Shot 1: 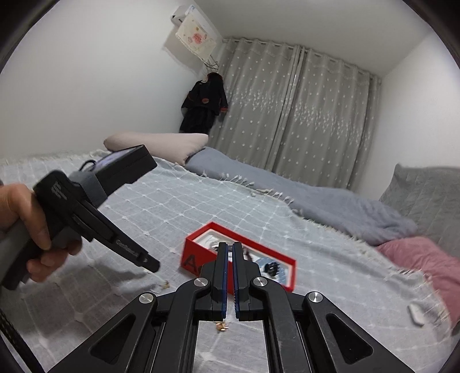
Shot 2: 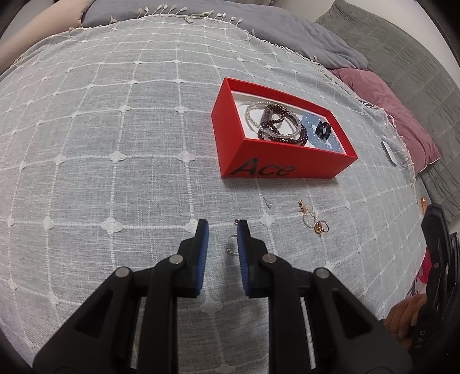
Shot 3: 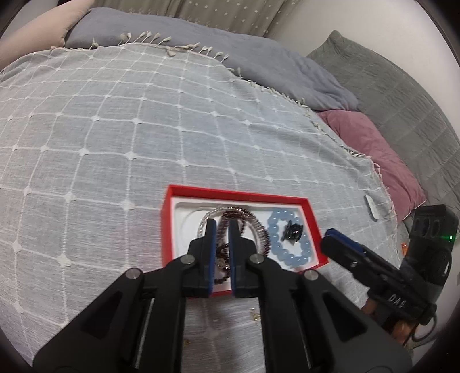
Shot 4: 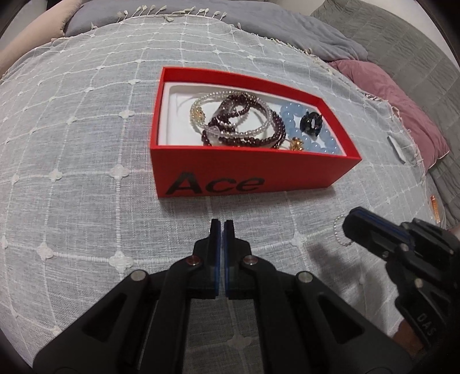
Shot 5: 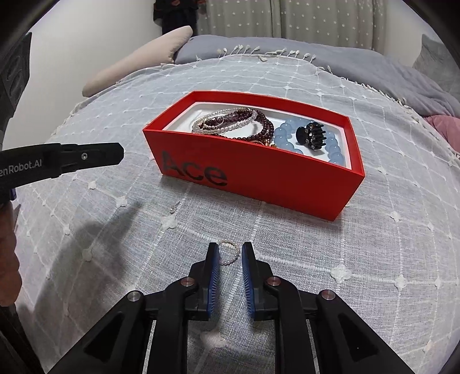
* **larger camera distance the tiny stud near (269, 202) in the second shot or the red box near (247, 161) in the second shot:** the tiny stud
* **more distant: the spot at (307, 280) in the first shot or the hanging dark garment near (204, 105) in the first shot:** the hanging dark garment near (204, 105) in the first shot
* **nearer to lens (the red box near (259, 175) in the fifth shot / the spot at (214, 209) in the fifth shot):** the red box near (259, 175) in the fifth shot
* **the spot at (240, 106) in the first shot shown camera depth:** 2.3 m
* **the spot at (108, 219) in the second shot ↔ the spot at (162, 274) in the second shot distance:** 0.1 m
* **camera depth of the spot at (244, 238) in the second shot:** 0.1 m
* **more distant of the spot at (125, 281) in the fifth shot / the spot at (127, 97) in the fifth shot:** the spot at (127, 97) in the fifth shot
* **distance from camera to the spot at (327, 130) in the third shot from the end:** 0.6 m
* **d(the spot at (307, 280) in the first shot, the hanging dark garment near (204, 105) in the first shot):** 2.4 m
